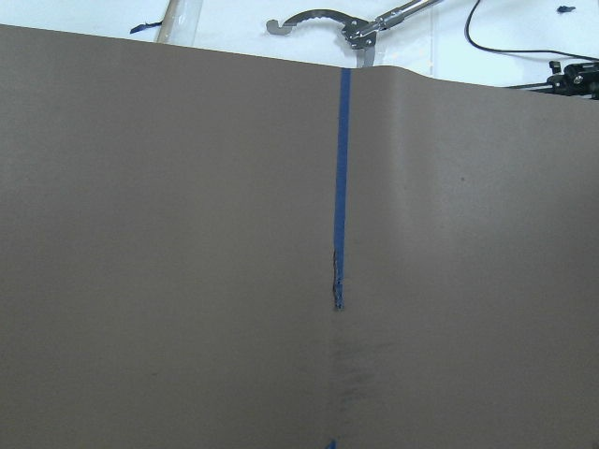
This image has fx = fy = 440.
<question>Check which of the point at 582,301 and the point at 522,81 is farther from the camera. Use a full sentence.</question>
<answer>Of the point at 582,301 and the point at 522,81, the more remote from the camera is the point at 522,81.</answer>
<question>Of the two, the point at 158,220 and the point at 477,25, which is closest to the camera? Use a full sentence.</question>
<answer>Looking at the point at 158,220 and the point at 477,25, what sits nearer the lens is the point at 158,220.</answer>
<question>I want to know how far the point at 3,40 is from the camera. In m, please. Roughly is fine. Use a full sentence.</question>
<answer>Along the camera's viewing axis, the point at 3,40 is 0.43 m out.</answer>
